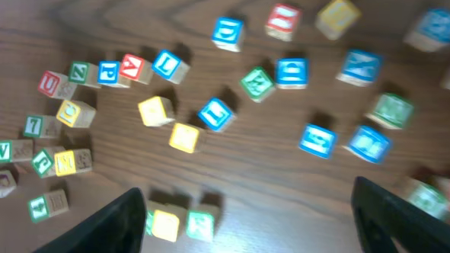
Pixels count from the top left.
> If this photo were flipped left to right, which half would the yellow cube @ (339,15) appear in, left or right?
left
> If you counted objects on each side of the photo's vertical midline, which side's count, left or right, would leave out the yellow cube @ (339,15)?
left
